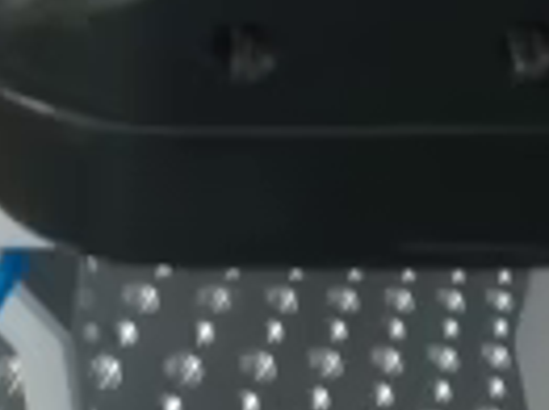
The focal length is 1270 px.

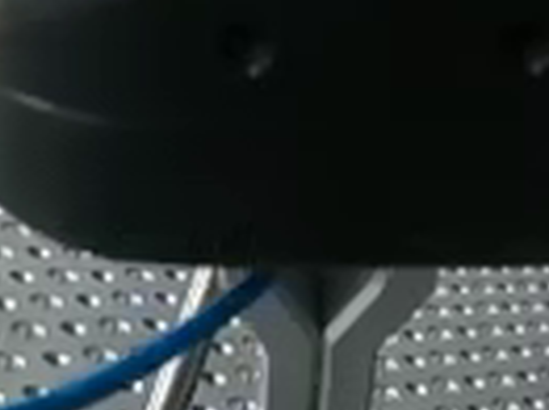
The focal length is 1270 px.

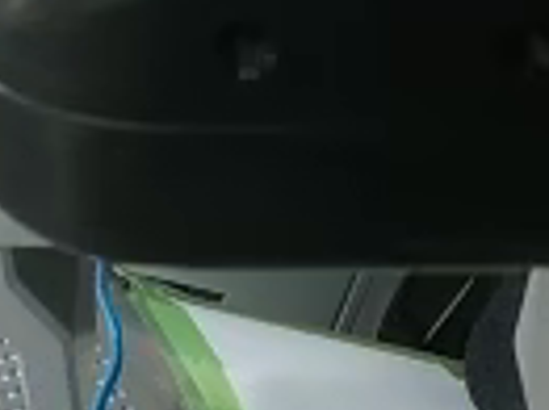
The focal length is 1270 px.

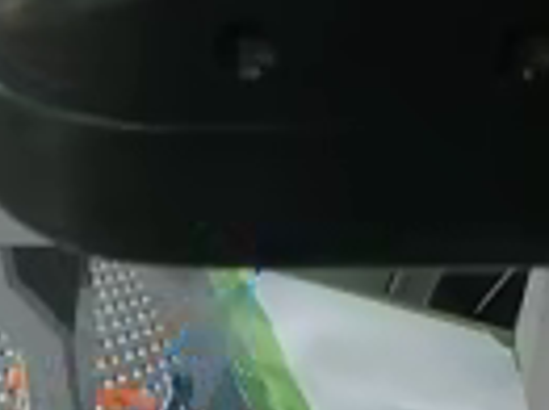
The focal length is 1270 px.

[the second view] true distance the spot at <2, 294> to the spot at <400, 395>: 11.9cm
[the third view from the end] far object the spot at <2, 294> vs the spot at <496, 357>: The spot at <496, 357>
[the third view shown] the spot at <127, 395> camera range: 70.2cm
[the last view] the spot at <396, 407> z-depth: 77.1cm
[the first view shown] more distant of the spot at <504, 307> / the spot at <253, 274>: The spot at <504, 307>
